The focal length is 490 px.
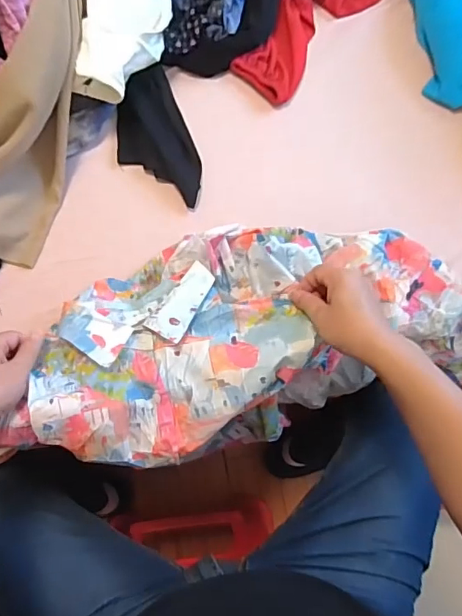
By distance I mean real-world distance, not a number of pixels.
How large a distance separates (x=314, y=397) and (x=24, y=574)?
453 millimetres

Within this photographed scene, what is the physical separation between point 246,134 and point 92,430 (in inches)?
20.67

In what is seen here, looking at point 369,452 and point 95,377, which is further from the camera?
point 369,452

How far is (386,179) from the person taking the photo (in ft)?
2.62

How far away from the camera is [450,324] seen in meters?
0.68

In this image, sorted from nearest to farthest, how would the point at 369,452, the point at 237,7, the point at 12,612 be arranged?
the point at 12,612, the point at 369,452, the point at 237,7

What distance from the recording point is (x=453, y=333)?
2.259 feet

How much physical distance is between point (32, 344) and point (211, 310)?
0.21m

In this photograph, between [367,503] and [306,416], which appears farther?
[306,416]

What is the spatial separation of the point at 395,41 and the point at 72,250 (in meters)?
0.58

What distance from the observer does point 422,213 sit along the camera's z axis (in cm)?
77.2

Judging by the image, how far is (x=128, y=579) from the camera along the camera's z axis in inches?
21.83

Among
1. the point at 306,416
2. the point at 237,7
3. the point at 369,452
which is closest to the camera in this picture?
the point at 369,452

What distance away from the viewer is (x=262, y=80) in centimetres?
77.3

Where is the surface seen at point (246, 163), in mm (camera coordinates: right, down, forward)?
(20, -222, 814)

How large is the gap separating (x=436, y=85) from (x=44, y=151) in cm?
57.1

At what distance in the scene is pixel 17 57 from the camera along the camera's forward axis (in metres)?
0.59

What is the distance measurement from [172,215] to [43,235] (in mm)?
186

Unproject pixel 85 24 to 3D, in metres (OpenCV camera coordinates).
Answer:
(-0.188, -0.353, 0.653)

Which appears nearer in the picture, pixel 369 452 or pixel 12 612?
pixel 12 612

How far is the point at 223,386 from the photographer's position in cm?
55.7

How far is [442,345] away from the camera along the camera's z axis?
695 mm

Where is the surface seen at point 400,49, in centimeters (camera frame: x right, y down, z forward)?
(24.9, -38.1, 82.5)
